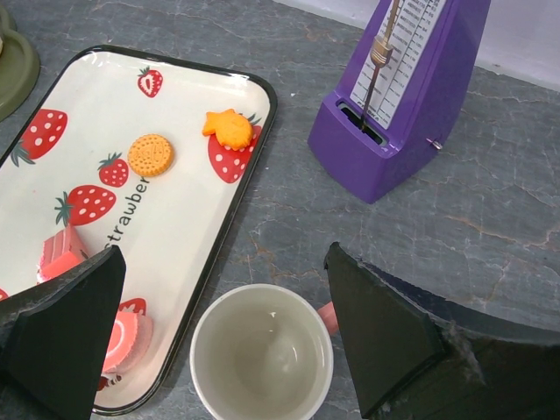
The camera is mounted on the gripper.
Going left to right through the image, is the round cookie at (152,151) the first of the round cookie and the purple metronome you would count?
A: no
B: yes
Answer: B
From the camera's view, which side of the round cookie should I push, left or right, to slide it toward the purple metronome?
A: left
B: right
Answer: A
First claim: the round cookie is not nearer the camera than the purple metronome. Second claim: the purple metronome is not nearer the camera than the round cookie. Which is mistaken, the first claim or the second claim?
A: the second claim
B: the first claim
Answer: A
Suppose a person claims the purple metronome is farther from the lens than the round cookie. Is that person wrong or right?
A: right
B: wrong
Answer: B
